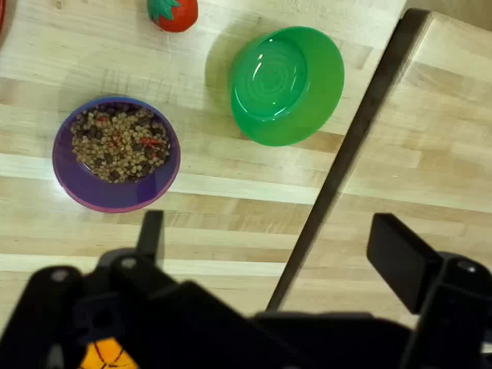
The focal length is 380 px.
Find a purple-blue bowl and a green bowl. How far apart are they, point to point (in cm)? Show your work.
Purple-blue bowl: at (108, 198), depth ≈ 39.0 cm
Green bowl: at (286, 75), depth ≈ 40.2 cm
Gap across the image ≈ 22.9 cm
Depth gap = 40.2 - 39.0 = 1.2 cm
Distance = √(gap across the image² + depth gap²) = √(22.9² + 1.2²) = 22.9 cm
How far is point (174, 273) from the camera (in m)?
0.510
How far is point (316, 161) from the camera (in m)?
0.471
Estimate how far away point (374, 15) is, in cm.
39.5
